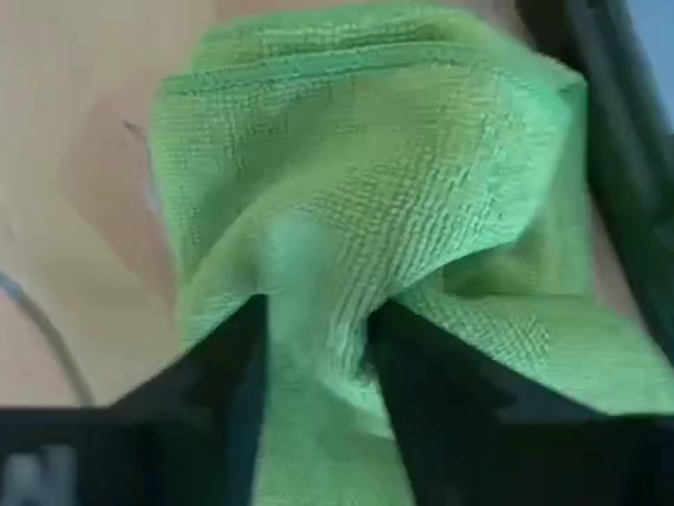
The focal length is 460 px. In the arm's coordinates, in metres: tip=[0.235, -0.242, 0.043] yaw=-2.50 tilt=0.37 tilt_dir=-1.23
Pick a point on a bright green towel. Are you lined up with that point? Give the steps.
Bright green towel: at (393, 211)
Where the gripper would land: (326, 330)
Offset right in the image ≈ 0.011 m
Offset up in the image ≈ 0.027 m
Image right, in the arm's axes = (cos(yaw), sin(yaw)) = (cos(-2.50), sin(-2.50)) = (-0.801, -0.598)
Image up, in the arm's axes = (-sin(yaw), cos(yaw)) = (0.598, -0.801)
Move = offset right × image right + offset up × image up = 0.011 × (-0.801, -0.598) + 0.027 × (0.598, -0.801) = (0.007, -0.028) m
New position = tip + move = (0.235, -0.242) + (0.007, -0.028) = (0.242, -0.270) m
Distance to move = √(0.007² + (-0.028)²) = 0.029 m
Lined up (within 0.02 m)? 0.029 ≥ 0.02, so no
